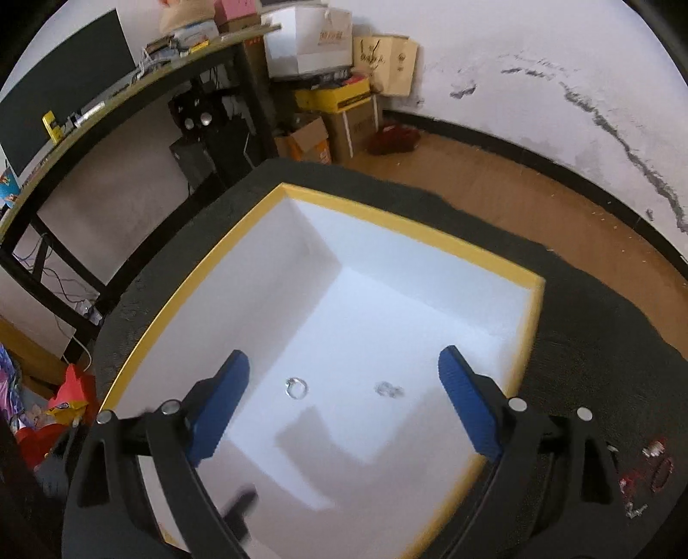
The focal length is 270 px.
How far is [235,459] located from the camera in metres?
0.20

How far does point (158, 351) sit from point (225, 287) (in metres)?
0.09

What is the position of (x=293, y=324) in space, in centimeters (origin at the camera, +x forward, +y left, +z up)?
(26.9, 5.4, -4.5)

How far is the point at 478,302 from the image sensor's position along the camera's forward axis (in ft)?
0.65

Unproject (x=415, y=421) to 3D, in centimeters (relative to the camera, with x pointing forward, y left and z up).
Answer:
(20.0, -6.0, -12.1)

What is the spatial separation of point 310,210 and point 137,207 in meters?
1.16

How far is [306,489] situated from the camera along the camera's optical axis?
0.18 meters

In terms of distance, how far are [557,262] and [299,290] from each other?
13.12 inches

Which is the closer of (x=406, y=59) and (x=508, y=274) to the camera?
(x=508, y=274)

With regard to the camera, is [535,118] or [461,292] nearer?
[461,292]

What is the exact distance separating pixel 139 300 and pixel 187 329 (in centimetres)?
22.2

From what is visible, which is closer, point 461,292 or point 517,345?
point 517,345

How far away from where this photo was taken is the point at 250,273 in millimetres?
248

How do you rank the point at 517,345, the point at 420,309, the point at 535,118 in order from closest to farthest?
1. the point at 517,345
2. the point at 420,309
3. the point at 535,118

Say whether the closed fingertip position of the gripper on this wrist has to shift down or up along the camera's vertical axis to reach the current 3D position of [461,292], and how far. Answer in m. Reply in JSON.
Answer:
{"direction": "up", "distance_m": 0.028}

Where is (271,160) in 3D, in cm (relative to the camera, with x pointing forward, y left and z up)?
(47.6, 15.1, 24.3)

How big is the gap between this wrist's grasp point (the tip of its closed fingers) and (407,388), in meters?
0.12

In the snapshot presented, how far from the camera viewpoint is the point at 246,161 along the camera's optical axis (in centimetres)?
90.0

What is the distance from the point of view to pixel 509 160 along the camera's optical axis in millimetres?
1099

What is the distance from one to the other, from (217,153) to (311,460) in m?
0.96

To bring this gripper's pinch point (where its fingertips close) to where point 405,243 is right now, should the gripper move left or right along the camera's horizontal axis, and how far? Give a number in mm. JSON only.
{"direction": "right", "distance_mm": 46}

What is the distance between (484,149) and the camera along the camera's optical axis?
1157mm

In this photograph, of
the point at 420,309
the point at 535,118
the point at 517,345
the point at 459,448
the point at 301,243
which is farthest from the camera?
the point at 535,118

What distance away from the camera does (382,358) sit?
23.6 cm

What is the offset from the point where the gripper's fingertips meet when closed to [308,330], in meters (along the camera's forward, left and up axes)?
(0.134, 0.039, -0.013)

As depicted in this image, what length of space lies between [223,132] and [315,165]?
593mm

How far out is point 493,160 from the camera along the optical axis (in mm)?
1104
